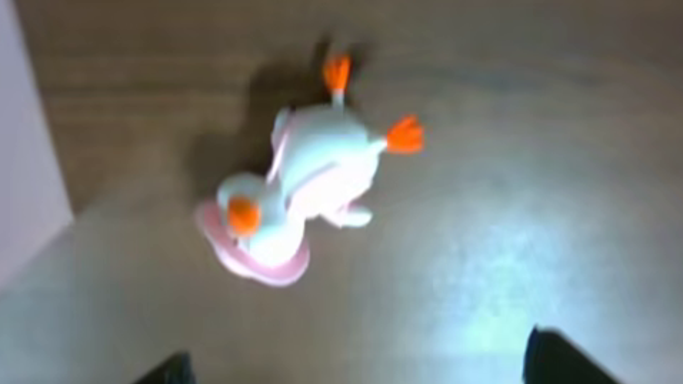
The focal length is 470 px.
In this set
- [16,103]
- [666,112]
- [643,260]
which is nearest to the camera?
[16,103]

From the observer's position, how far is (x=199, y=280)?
30.0 cm

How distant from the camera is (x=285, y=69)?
257 millimetres

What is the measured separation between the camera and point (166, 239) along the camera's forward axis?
0.946ft

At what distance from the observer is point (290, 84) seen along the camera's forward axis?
0.851 ft

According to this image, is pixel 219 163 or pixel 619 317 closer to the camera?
pixel 219 163

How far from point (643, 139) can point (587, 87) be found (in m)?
0.052

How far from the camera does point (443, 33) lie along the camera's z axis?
255 millimetres

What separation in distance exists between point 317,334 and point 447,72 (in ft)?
0.634

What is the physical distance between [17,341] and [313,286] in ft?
0.678

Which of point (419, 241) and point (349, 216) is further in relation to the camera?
point (419, 241)

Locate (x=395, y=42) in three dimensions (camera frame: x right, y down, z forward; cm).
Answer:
(2.9, -8.1, 25.5)

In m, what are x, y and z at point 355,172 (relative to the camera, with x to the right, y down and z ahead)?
(0.007, -0.010, 0.233)

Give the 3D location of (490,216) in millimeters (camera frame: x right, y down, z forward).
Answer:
(95, 16, 296)

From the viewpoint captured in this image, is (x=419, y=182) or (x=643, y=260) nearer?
(x=419, y=182)

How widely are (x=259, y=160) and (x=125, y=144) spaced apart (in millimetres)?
77

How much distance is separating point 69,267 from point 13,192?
0.074 metres

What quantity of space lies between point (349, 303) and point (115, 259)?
0.155 m

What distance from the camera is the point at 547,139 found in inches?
11.04

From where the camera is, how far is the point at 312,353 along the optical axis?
0.327 m

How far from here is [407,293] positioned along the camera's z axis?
0.314m

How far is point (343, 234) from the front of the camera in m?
0.295

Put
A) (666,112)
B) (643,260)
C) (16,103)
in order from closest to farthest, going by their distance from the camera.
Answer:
(16,103)
(666,112)
(643,260)
